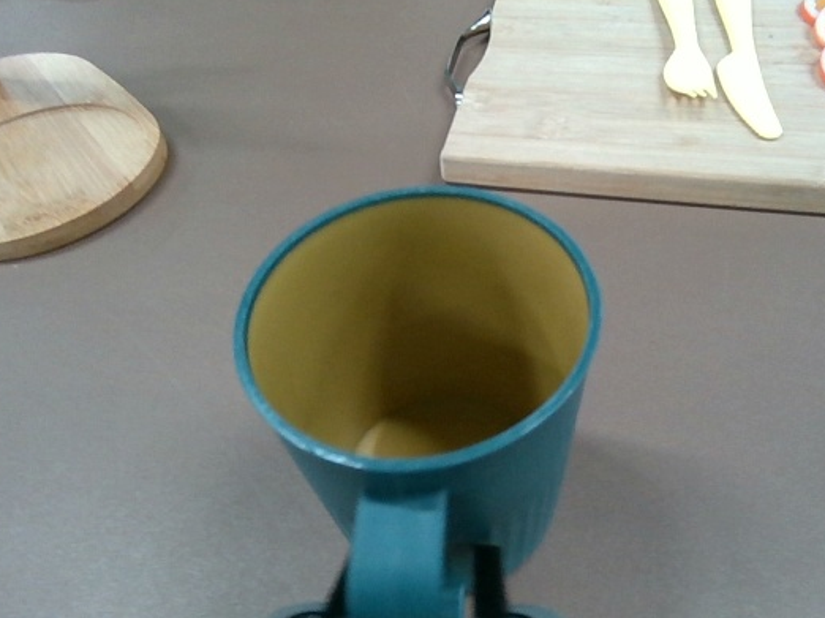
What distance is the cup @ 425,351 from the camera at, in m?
0.199 metres
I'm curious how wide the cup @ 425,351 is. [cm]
6.6 centimetres
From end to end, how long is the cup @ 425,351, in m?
0.112 metres
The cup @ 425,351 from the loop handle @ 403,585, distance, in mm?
98 millimetres
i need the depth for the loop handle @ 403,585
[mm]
112 millimetres
